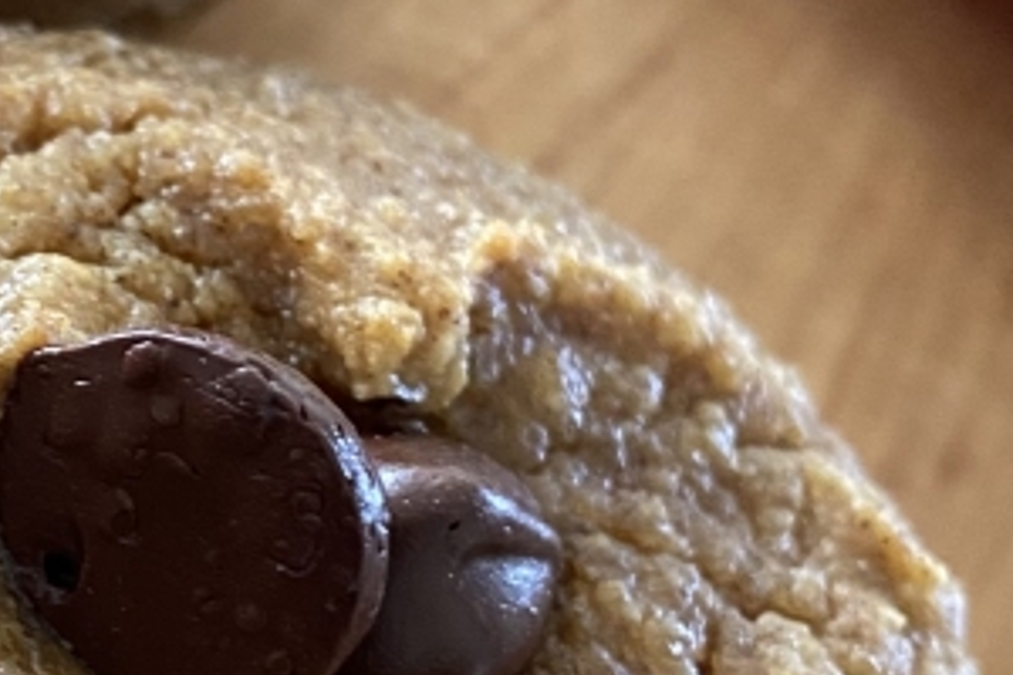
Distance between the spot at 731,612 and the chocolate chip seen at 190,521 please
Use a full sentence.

Measured point to point, the spot at 731,612 and the chocolate chip seen at 190,521 are 0.021 metres apart.

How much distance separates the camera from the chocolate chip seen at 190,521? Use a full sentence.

The estimated depth of the chocolate chip seen at 190,521 from the camera is 0.097 metres.

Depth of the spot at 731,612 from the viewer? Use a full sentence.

Relative to the camera, the spot at 731,612 sits at a depth of 0.109 metres.

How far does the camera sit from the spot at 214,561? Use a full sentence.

The spot at 214,561 is at a depth of 0.097 metres.

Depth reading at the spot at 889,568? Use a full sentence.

The spot at 889,568 lies at roughly 0.113 metres from the camera.

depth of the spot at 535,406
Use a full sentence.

Looking through the camera, the spot at 535,406 is about 0.109 metres away.

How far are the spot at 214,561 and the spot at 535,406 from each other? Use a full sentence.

The vector from the spot at 214,561 to the spot at 535,406 has a length of 0.016 metres.

